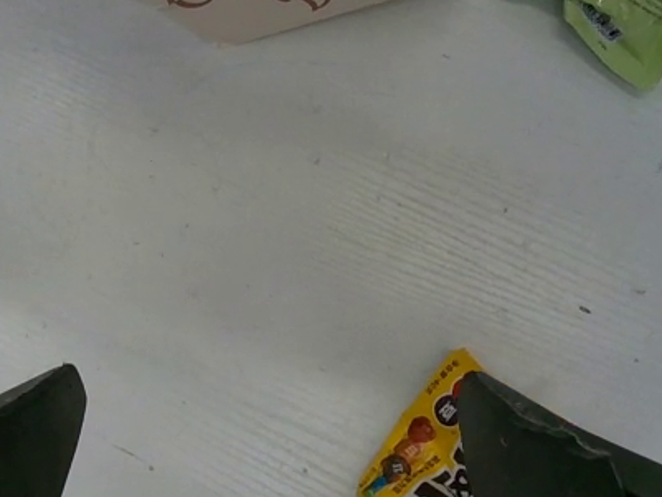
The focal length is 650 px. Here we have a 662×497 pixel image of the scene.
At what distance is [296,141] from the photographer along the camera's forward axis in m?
0.288

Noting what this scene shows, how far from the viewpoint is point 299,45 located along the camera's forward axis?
29.1cm

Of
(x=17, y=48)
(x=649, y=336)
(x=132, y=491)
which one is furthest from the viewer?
(x=17, y=48)

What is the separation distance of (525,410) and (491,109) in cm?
18.5

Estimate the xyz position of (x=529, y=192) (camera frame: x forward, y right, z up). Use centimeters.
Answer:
(27.1, 8.0, 2.2)

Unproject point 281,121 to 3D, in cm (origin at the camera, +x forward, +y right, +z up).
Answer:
(29.0, -2.2, 5.5)

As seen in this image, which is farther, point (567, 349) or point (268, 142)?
point (268, 142)

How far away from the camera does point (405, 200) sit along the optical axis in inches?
10.97

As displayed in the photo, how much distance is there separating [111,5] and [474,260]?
0.203 m

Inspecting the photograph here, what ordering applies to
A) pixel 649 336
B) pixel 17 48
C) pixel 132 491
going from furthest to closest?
pixel 17 48
pixel 132 491
pixel 649 336

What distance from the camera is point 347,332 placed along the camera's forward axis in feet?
0.910

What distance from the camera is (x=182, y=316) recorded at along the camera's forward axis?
0.950 feet

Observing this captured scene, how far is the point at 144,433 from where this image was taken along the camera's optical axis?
11.34 inches

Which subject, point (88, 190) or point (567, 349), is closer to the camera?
point (567, 349)

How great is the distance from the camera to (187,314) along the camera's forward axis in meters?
0.289

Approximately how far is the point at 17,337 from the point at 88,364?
40 mm

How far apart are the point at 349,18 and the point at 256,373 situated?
0.159 m

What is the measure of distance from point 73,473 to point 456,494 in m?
0.178

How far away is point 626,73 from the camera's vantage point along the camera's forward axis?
0.264 metres

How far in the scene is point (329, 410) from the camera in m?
0.276

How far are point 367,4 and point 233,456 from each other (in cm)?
20.2

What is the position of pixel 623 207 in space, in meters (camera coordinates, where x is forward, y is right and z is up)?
(0.265, 0.116, 0.016)

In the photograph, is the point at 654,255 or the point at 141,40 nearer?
the point at 654,255
